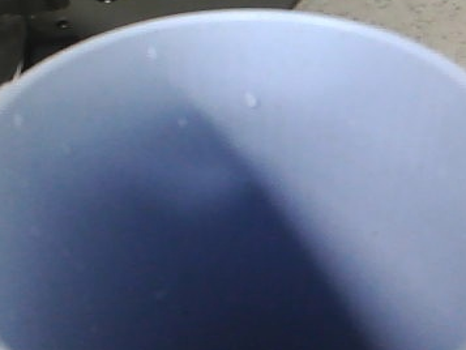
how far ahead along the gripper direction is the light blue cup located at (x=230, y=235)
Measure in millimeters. 20
